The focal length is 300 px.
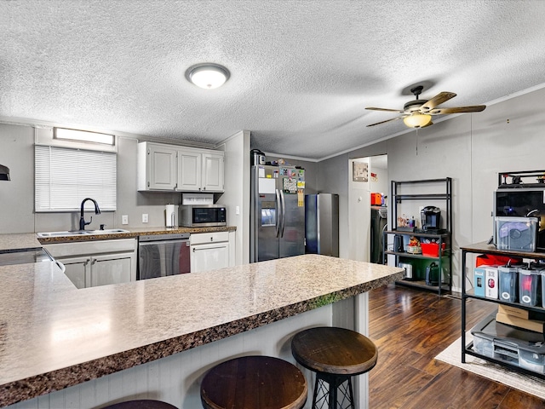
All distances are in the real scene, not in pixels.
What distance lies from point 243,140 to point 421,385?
336 centimetres

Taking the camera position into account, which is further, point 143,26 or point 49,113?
point 49,113

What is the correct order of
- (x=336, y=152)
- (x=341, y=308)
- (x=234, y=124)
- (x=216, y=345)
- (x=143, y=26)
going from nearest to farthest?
(x=216, y=345) → (x=341, y=308) → (x=143, y=26) → (x=234, y=124) → (x=336, y=152)

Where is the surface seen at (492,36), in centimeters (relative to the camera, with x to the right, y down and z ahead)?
(189, -144, 255)

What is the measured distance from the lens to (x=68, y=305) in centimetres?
97

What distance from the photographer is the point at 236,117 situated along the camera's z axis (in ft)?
12.2

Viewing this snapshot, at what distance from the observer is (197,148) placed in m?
4.28

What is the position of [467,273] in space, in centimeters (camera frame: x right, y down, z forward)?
(293, 104, 446)

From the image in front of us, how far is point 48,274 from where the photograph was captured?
4.77 feet

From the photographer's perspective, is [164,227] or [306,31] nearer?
[306,31]

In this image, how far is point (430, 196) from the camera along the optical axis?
4.73 m

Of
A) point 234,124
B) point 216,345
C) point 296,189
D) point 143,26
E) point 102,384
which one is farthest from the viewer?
point 296,189

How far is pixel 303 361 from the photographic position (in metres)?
1.12

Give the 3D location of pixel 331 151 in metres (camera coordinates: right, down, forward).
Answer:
(1.18, -1.06, 5.95)

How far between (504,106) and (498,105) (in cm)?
7

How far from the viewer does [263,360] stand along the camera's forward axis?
109cm

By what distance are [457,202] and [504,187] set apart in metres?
2.20

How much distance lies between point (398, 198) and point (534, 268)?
3.07 m

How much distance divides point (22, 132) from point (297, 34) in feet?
10.6

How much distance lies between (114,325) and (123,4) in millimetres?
1846

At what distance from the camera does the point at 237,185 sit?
14.1 feet

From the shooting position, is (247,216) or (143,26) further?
(247,216)

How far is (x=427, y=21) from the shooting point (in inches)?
87.7
